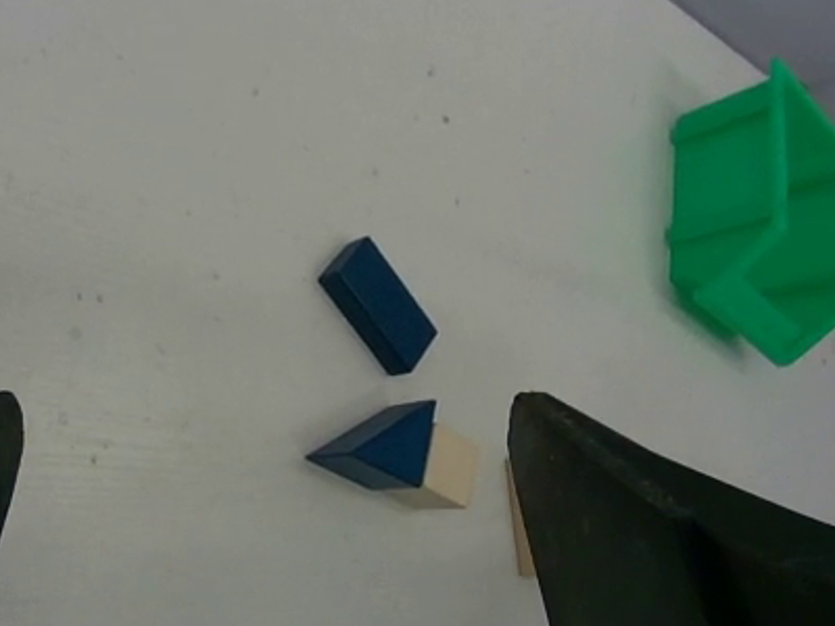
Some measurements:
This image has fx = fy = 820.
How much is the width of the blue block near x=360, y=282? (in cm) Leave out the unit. 3.0
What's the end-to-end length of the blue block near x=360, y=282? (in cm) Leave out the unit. 6.1
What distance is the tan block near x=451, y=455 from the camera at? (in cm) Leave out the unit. 35.1
